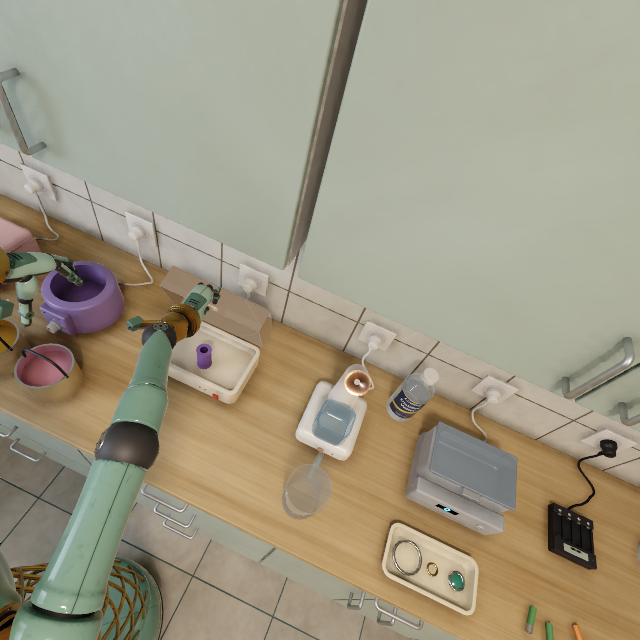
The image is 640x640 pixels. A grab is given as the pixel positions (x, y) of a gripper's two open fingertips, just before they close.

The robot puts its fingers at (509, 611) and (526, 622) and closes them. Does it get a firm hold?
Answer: No

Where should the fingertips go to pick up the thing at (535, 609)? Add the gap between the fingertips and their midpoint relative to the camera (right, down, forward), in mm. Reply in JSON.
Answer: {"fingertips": [[521, 612], [539, 625]], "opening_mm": 40, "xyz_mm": [447, 635, 810]}

